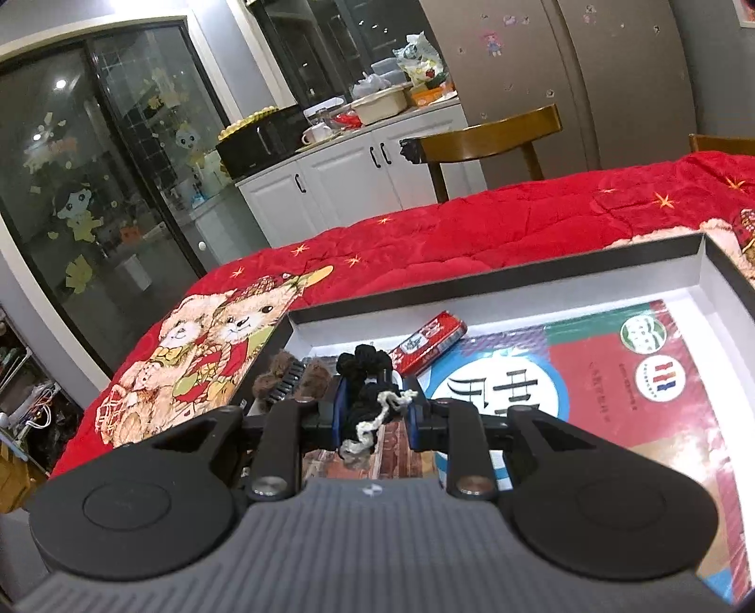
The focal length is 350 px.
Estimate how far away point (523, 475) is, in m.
0.07
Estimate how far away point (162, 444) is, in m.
0.07
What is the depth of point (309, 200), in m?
1.85
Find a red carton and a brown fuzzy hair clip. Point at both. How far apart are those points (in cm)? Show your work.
Red carton: at (427, 341), depth ≈ 21.6 cm
Brown fuzzy hair clip: at (293, 379), depth ≈ 21.7 cm
Gap across the image ≈ 8.8 cm
Depth gap = 21.7 - 21.6 = 0.1 cm
Distance = √(gap across the image² + depth gap²) = √(8.8² + 0.1²) = 8.8 cm
